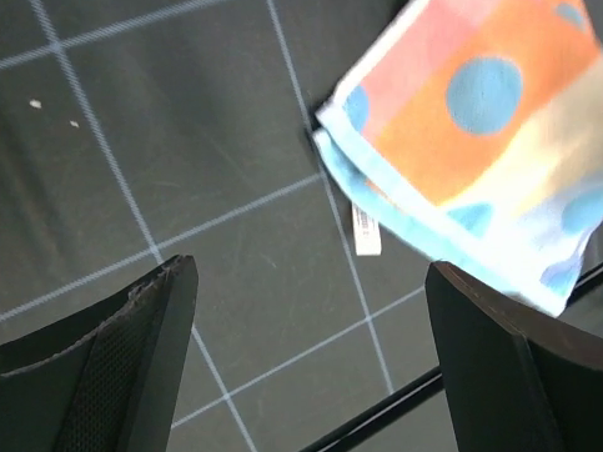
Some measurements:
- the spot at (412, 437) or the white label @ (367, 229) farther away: the spot at (412, 437)
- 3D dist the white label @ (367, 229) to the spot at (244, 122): 102 mm
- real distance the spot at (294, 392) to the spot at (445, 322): 223 mm
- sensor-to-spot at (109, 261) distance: 261 mm
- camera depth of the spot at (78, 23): 224 mm
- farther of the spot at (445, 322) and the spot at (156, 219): the spot at (156, 219)
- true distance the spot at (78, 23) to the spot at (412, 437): 356 mm
